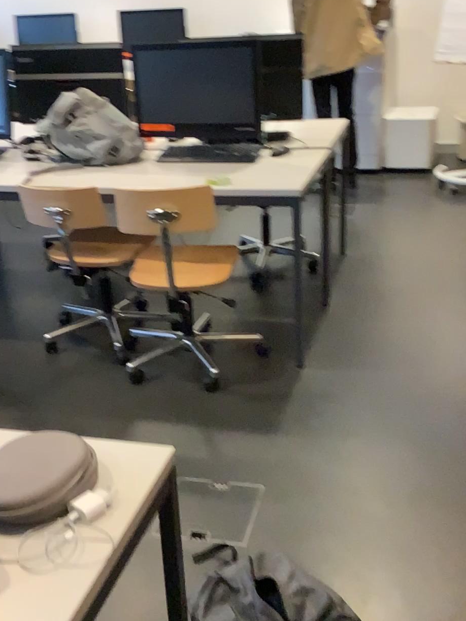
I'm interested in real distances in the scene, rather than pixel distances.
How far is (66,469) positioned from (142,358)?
2101 mm

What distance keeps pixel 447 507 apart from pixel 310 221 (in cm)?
138

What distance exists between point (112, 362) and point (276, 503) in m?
1.18

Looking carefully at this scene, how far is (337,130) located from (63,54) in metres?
1.40

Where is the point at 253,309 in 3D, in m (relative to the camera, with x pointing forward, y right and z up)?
(3.70, 0.09, 0.00)

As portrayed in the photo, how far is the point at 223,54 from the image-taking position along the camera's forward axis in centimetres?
340

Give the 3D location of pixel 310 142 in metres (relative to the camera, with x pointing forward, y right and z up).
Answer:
(3.61, 0.35, 0.75)

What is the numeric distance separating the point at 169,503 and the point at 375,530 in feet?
3.45

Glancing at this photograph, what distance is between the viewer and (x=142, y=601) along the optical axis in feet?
6.66

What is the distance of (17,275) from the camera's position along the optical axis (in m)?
4.33

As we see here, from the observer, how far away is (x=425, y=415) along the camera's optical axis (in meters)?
2.81

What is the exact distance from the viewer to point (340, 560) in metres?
2.17

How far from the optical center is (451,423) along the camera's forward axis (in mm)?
2757

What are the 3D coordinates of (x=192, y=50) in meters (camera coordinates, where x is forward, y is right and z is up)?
(3.40, -0.17, 1.10)

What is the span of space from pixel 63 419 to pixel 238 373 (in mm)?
704

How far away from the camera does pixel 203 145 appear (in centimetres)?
355

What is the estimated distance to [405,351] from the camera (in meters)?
3.27

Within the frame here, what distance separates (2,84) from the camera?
395 cm
